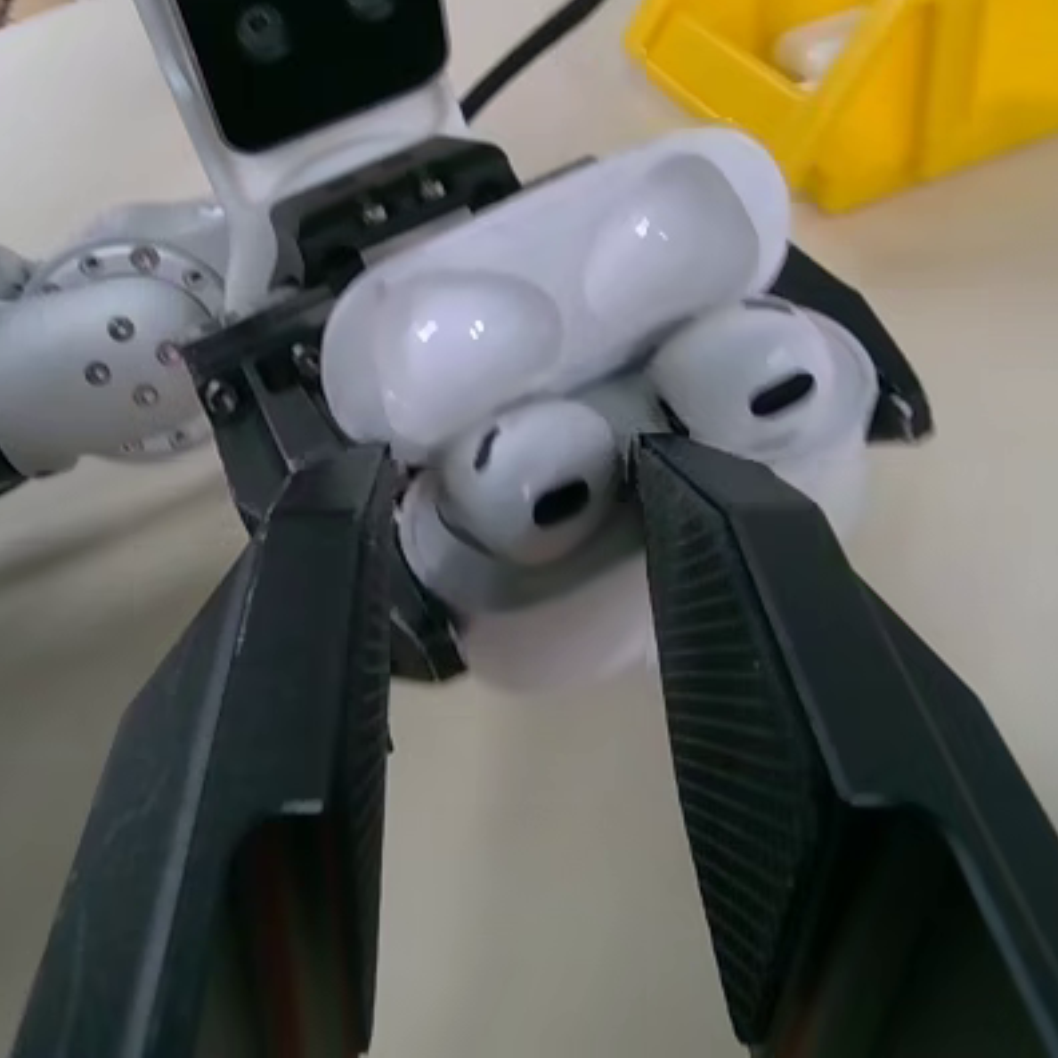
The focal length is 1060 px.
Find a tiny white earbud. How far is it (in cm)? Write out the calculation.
Location: (533, 476)
Opposite edges: (450, 525), (615, 442)
Size in the image = √((615 − 450)² + (525 − 442)²) = 185 px
Real size ≈ 2.0 cm
Distance from the camera = focal length × real size / size in the image = 1060 × 2.0 / 185 = 11.5 cm
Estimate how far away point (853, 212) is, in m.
0.364
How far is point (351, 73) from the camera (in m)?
0.177
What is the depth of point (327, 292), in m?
0.173
